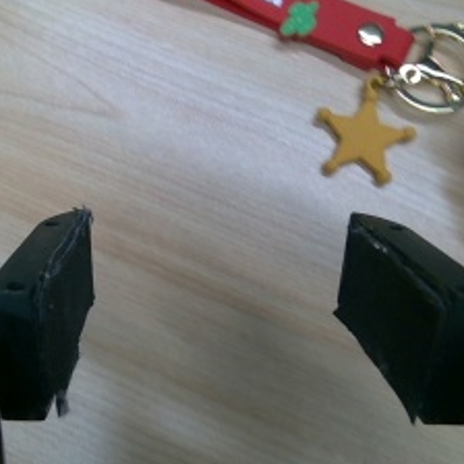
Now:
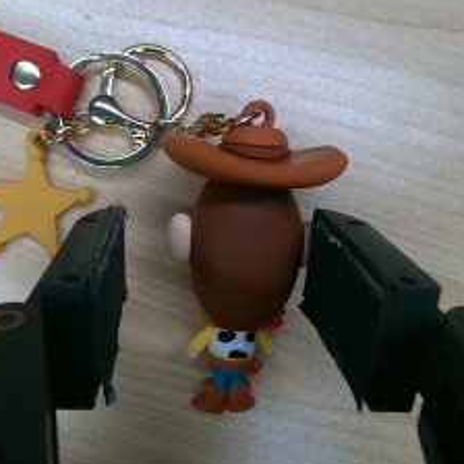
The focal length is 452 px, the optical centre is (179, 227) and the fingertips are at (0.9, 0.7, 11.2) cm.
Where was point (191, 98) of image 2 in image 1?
out of view
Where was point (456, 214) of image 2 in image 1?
out of view
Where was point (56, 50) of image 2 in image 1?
[395, 18]
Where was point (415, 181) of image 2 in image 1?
out of view
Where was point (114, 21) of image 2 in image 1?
[433, 7]
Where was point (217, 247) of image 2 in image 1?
out of view
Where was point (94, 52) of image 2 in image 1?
[422, 23]
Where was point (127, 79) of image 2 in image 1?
[442, 51]
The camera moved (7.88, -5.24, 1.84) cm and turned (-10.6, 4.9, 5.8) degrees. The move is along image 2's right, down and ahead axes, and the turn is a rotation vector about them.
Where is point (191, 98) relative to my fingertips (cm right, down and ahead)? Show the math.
Match in image 1: out of view, so can't triangulate
Depth ≈ 12.0 cm
Right of the camera = (x − centre x) × depth ÷ focal length = (191 − 179) × 12.0 ÷ 452 = 0.3 cm
Down from the camera = (y − centre y) × depth ÷ focal length = (98 − 227) × 12.0 ÷ 452 = -3.4 cm
Offset = (right, down, depth) − fingertips = (0.3, -3.4, 12.0) − (0.9, 0.7, 11.2) = (-0.6, -4.1, 0.8) cm
If I closed now, would that point be between the fingertips? no
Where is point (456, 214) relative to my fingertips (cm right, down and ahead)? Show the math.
Match in image 1: out of view, so can't triangulate
Depth ≈ 12.6 cm
Right of the camera = (x − centre x) × depth ÷ focal length = (456 − 179) × 12.6 ÷ 452 = 7.7 cm
Down from the camera = (y − centre y) × depth ÷ focal length = (214 − 227) × 12.6 ÷ 452 = -0.4 cm
Offset = (right, down, depth) − fingertips = (7.7, -0.4, 12.6) − (0.9, 0.7, 11.2) = (6.8, -1.1, 1.4) cm
If I closed now, would that point be between the fingertips? no
